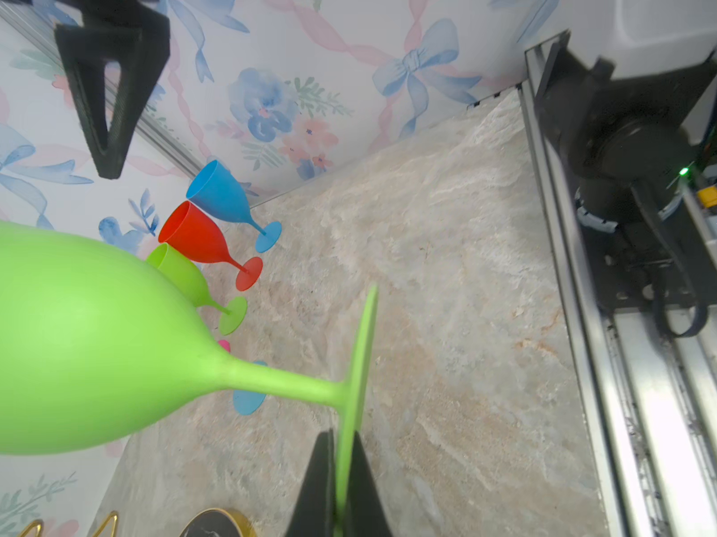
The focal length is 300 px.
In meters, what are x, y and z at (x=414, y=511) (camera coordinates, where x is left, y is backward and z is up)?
(-0.048, -0.262, -0.198)

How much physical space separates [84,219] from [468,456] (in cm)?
74.8

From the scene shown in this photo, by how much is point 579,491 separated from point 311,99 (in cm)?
63.3

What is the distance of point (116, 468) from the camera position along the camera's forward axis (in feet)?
1.680

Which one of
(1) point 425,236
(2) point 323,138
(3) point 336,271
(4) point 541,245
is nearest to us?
(4) point 541,245

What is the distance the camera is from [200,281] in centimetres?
48.2

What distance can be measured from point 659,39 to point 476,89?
399 millimetres

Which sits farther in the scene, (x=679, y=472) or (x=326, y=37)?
(x=326, y=37)

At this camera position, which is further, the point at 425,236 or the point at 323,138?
the point at 323,138

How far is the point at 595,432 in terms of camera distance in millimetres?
234

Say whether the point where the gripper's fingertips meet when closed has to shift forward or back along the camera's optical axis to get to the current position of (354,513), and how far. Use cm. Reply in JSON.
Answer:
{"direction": "back", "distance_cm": 3.1}

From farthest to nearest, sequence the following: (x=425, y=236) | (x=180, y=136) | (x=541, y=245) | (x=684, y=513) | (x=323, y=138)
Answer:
(x=180, y=136)
(x=323, y=138)
(x=425, y=236)
(x=541, y=245)
(x=684, y=513)

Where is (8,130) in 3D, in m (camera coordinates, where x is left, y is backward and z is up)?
(0.616, -0.490, 0.228)

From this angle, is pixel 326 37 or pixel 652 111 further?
pixel 326 37

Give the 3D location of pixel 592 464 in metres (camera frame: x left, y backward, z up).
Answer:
(-0.167, -0.227, -0.132)

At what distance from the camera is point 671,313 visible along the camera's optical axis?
24.8 centimetres

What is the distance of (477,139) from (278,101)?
39.0 centimetres

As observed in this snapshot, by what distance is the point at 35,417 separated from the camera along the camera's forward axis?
82mm

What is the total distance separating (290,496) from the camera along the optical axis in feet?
1.060

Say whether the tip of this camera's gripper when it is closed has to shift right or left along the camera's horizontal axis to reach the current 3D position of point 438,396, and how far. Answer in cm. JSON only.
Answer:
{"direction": "right", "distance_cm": 8.5}

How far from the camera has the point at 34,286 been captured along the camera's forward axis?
8.5cm

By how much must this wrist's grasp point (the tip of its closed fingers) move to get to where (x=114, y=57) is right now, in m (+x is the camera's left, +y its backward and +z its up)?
(0.125, -0.065, 0.161)

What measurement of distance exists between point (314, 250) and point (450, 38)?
373 millimetres

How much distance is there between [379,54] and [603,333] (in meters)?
0.483

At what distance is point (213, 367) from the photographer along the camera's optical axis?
0.340 ft

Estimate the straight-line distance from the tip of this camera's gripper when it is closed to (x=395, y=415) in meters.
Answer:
0.241

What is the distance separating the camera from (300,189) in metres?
0.658
